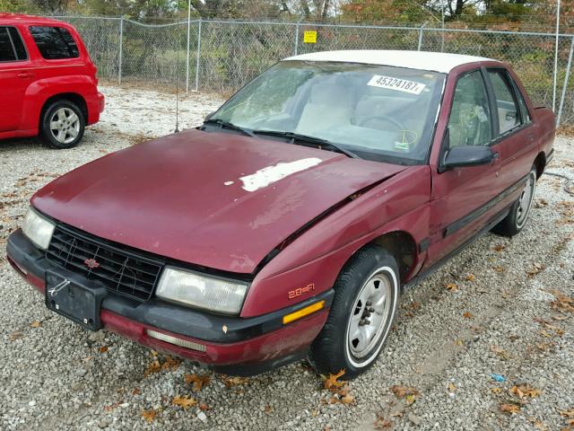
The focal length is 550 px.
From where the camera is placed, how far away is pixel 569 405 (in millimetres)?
2930

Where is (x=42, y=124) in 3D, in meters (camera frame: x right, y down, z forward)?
(-3.40, -1.27, 7.68)

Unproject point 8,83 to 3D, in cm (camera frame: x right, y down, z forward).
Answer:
(-357, -168, 708)

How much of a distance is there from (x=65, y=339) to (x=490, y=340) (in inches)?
103

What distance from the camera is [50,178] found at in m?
6.52

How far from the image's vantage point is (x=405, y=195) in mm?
3002

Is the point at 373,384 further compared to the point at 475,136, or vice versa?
the point at 475,136

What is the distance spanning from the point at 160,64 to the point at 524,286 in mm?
14820

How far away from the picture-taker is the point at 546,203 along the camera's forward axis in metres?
6.58

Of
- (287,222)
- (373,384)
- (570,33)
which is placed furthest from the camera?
(570,33)

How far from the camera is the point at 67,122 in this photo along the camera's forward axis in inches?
314

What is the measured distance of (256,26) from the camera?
15070 millimetres

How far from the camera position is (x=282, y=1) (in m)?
19.0

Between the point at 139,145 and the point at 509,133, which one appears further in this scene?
the point at 509,133

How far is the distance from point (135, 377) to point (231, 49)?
13674 mm

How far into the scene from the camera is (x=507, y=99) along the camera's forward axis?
4.54 meters

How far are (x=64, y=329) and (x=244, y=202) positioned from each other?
5.07ft

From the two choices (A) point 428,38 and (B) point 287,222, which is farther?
(A) point 428,38

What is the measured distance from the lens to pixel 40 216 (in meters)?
2.91

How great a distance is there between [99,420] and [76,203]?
3.51ft

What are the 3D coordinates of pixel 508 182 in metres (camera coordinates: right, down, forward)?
(1.78, -0.26, 4.45)

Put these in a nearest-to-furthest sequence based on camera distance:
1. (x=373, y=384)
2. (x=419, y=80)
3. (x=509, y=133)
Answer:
(x=373, y=384)
(x=419, y=80)
(x=509, y=133)

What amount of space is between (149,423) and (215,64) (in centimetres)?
1412
